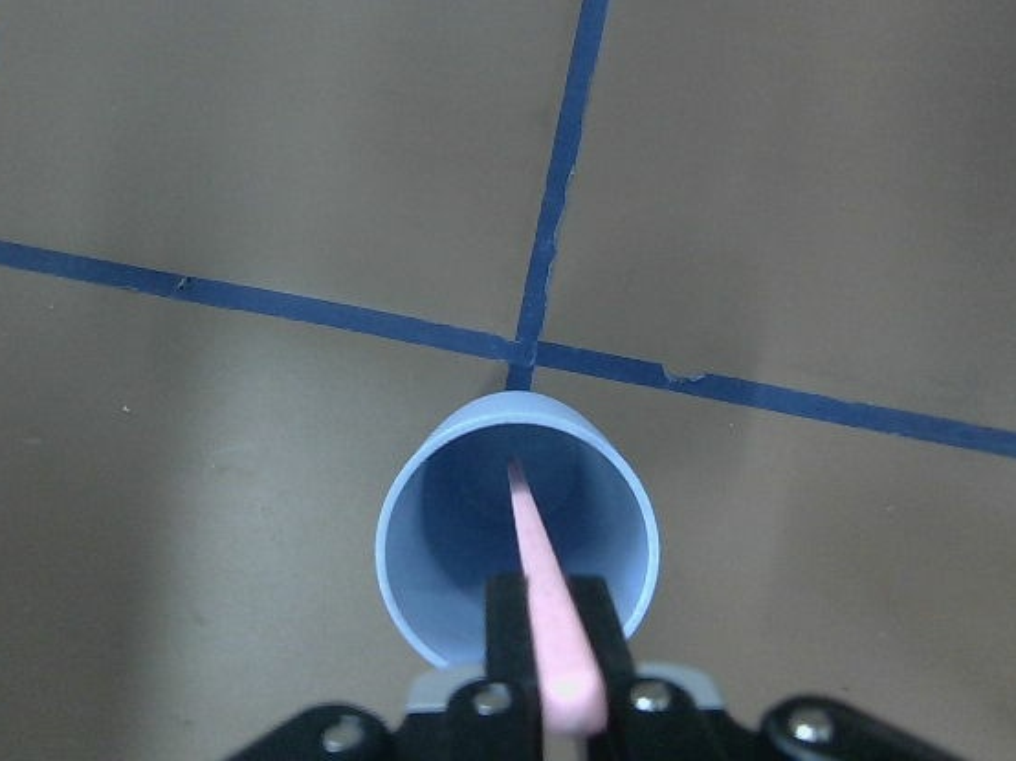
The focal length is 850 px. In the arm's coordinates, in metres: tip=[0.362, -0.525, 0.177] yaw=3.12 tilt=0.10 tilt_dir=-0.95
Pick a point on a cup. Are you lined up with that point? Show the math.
Cup: at (582, 468)
Going straight down, the gripper lands at: (541, 465)
Offset right in the picture ≈ 0.016 m
Offset up in the picture ≈ 0.000 m
Picture right, in the arm's axes = (cos(yaw), sin(yaw)) = (cos(3.12), sin(3.12)) = (-1.000, 0.022)
Picture up, in the arm's axes = (-sin(yaw), cos(yaw)) = (-0.022, -1.000)
Move = offset right × picture right + offset up × picture up = 0.016 × (-1.000, 0.022) + 0.000 × (-0.022, -1.000) = (-0.016, 0.000) m
Goal = tip + move = (0.362, -0.525) + (-0.016, 0.000) = (0.346, -0.525) m
Length of the move = √((-0.016)² + 0.000²) = 0.016 m
Lined up (within 0.02 m)? 0.016 < 0.02, so yes
